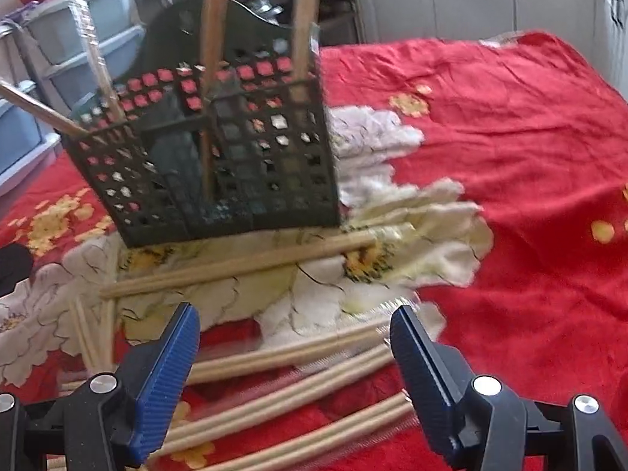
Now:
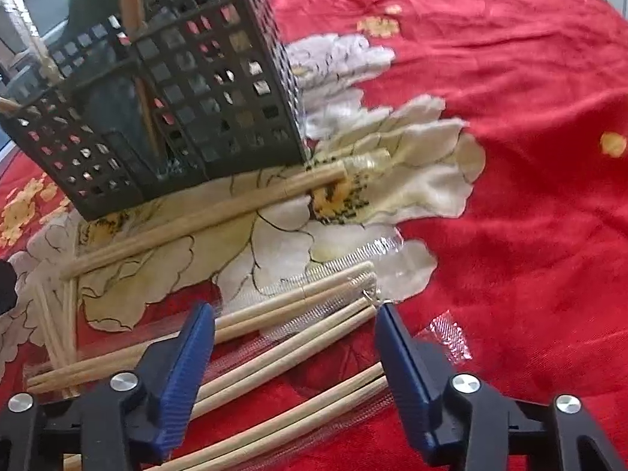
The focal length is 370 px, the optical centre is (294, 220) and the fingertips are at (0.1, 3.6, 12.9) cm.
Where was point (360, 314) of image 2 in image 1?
[381, 358]
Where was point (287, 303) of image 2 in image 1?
[319, 344]
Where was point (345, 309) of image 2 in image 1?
[369, 352]
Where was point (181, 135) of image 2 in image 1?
[236, 188]
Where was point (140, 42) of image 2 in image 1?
[216, 102]
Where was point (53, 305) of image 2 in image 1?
[90, 320]
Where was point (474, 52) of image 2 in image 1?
[493, 140]
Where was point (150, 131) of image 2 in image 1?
[205, 178]
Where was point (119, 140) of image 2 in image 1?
[177, 182]
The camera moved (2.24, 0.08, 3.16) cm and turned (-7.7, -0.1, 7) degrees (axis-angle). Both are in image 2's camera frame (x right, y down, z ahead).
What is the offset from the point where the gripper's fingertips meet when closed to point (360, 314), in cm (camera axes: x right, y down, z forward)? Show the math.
Match in image 1: (381, 358)
Lens distortion: too large to triangulate
Depth by eye ≈ 14.0 cm
Right of the camera ≈ 2.6 cm
Down from the camera ≈ 3.7 cm
Offset = (right, down, depth) − fingertips = (2.6, 3.7, 14.0) − (0.1, 3.6, 12.9) = (2.5, 0.1, 1.1) cm
Between the fingers? maybe
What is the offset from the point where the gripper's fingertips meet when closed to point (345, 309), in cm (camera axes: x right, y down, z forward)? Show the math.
Match in image 1: (369, 352)
Lens distortion: too large to triangulate
Depth by eye ≈ 14.3 cm
Right of the camera = (x − centre x) × depth / focal length = (345 − 294) × 14.3 / 370 = 2.0 cm
Down from the camera = (y − centre y) × depth / focal length = (309 − 220) × 14.3 / 370 = 3.4 cm
Offset = (right, down, depth) − fingertips = (2.0, 3.4, 14.3) − (0.1, 3.6, 12.9) = (1.9, -0.2, 1.4) cm
Between the fingers? maybe
